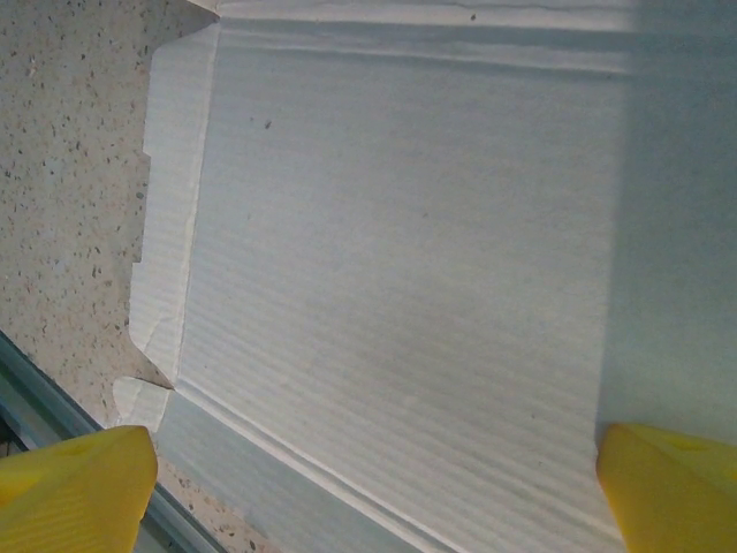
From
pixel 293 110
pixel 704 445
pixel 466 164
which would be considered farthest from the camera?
pixel 293 110

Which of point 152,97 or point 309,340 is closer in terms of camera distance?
point 309,340

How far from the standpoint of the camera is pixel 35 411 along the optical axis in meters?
0.238

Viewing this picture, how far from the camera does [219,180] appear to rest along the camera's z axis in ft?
0.483

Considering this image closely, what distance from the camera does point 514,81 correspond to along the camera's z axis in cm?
9.7

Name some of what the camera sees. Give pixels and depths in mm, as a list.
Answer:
- metal rail (35,403): 238 mm
- big ribbed panel (404,254): 115 mm

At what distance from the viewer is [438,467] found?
116 millimetres

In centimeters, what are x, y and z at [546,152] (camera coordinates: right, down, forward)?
(3.8, -2.7, 9.6)

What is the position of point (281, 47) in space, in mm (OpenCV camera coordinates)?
(-25, -67, 129)

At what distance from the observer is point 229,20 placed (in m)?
0.138

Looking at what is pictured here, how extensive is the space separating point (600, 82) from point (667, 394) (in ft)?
0.208

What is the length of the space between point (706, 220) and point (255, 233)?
115 mm

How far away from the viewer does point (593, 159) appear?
9.1 centimetres

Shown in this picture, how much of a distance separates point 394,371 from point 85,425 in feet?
0.579

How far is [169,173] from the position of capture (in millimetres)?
160

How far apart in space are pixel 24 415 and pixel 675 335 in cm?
30.1

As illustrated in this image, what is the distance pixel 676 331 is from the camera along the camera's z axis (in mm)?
87

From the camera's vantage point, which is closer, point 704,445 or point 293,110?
point 704,445
